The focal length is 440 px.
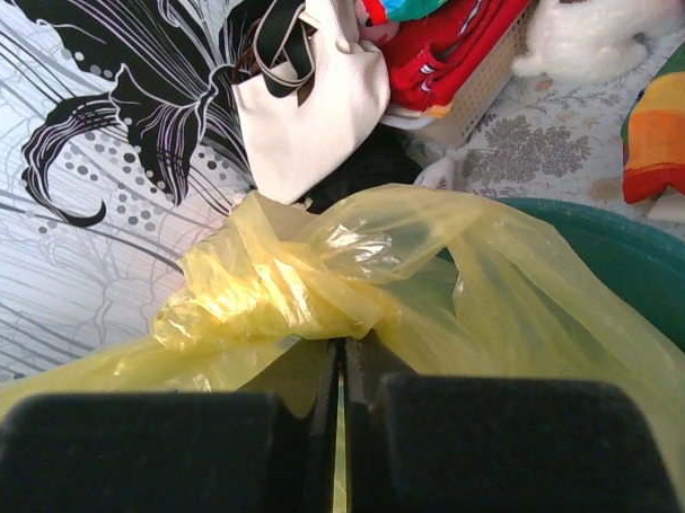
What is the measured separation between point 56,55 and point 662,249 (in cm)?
67.2

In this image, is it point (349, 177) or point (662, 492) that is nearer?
point (662, 492)

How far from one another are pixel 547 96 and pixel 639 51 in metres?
0.102

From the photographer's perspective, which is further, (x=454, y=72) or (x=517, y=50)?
(x=517, y=50)

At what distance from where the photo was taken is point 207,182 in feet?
2.405

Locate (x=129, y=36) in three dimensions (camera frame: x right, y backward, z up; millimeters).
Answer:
(-294, -598, 303)

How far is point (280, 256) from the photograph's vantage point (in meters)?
0.126

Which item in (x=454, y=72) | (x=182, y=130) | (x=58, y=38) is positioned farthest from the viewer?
(x=182, y=130)

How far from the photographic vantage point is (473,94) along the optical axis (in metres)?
0.530

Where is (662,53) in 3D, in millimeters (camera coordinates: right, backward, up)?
(354, -482, 224)

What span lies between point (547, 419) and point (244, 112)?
2.336ft

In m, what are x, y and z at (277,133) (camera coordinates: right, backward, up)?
(-0.100, -0.674, 0.189)

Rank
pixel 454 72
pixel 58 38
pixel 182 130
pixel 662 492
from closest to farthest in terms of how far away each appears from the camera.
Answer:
pixel 662 492 → pixel 454 72 → pixel 58 38 → pixel 182 130

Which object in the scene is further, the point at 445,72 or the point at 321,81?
the point at 321,81

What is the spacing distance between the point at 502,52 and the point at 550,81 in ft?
0.295

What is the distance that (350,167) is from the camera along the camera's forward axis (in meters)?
0.598

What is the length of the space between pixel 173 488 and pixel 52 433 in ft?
0.035

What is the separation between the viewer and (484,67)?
0.508 meters

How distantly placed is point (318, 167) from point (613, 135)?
1.181ft

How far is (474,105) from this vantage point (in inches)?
21.79

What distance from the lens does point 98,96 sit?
23.45 inches

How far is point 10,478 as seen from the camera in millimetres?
31

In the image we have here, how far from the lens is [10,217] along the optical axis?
0.570 meters
